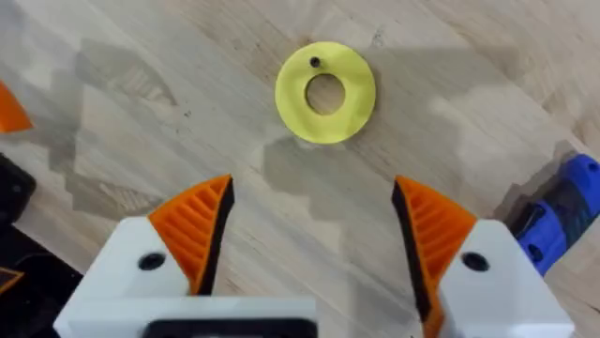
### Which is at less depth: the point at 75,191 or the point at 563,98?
The point at 563,98.

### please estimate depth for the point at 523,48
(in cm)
About 29.3 cm.

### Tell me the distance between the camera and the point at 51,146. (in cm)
About 36.5 cm.

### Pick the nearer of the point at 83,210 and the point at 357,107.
The point at 357,107.

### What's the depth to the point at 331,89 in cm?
About 31.5 cm.

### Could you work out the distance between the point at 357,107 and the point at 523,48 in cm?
About 14.9 cm.

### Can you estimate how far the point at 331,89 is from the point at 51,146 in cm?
About 30.3 cm.

